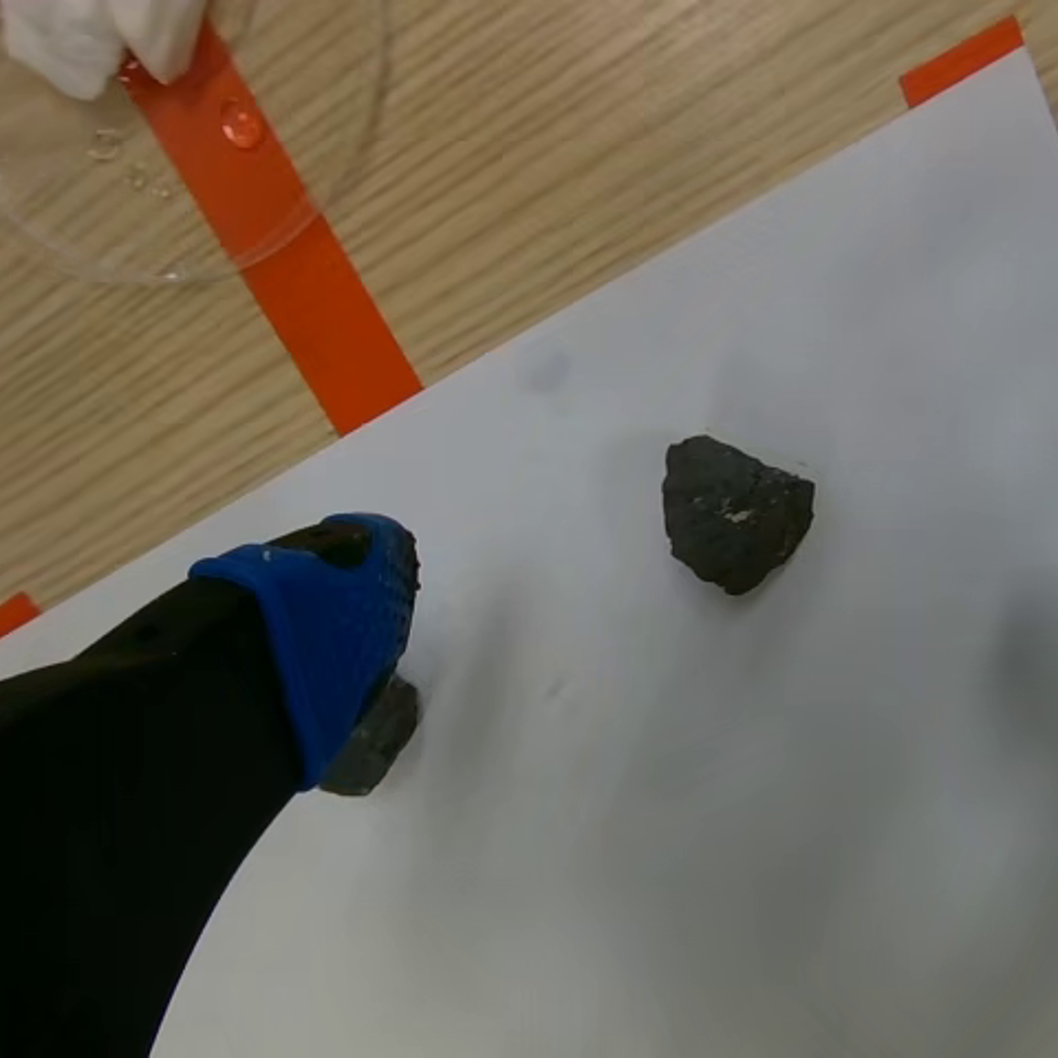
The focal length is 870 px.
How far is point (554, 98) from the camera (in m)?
0.144
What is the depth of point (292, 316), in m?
0.159
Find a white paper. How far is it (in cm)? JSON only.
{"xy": [832, 814], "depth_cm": 17.5}
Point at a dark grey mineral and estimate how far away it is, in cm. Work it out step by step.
Pixel: (739, 516)
Endpoints: (700, 575), (752, 458)
Size in pixels = √((752 − 700)² + (575 − 458)²) = 128 px
Real size ≈ 2.1 cm
Distance from the camera = focal length × real size / size in pixels = 870 × 2.1 / 128 = 14.3 cm
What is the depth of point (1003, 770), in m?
0.168
